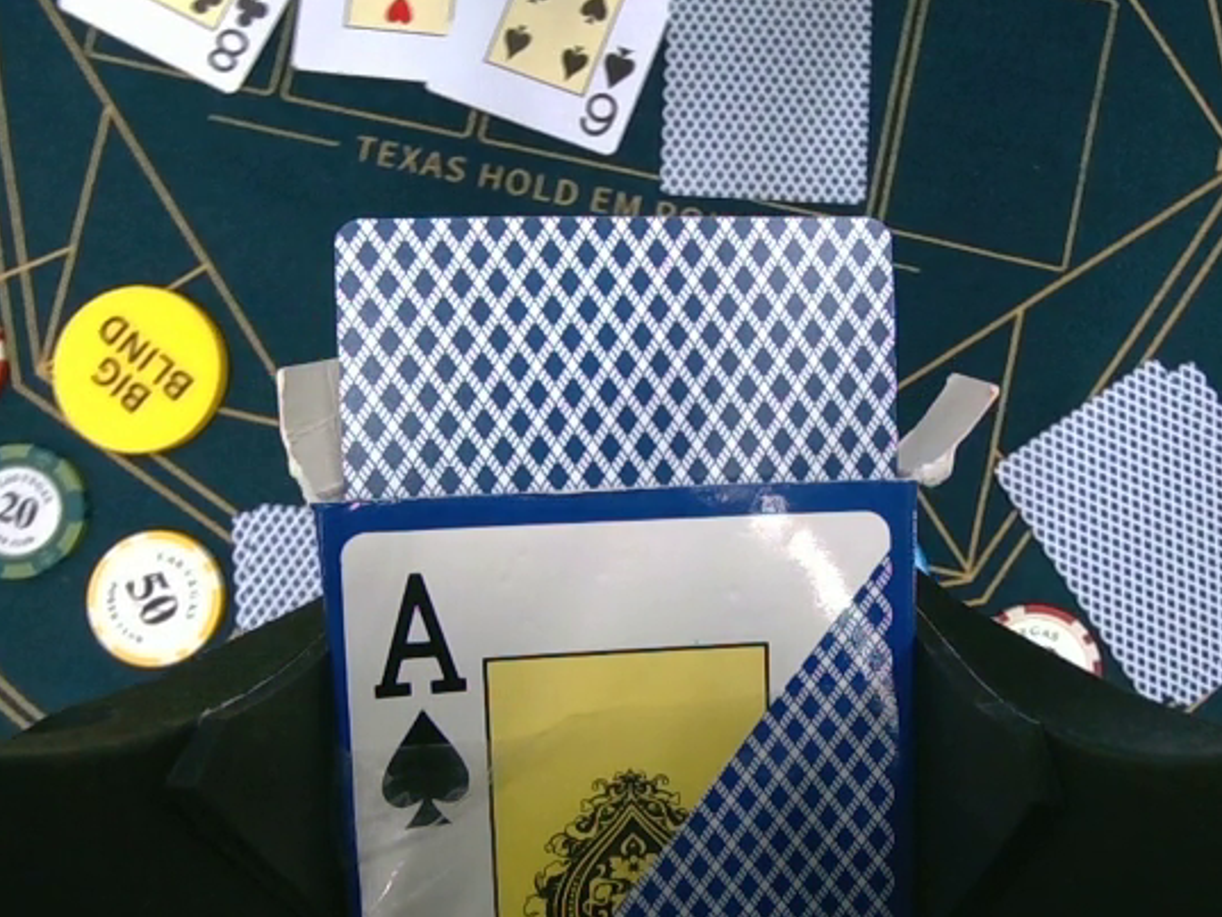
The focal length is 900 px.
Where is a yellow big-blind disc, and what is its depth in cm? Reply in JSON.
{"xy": [142, 367], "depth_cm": 26.6}
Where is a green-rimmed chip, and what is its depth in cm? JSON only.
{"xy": [21, 508], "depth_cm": 26.6}
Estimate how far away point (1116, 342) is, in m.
0.275
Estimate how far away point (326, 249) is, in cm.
27.2
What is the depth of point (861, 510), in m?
0.099
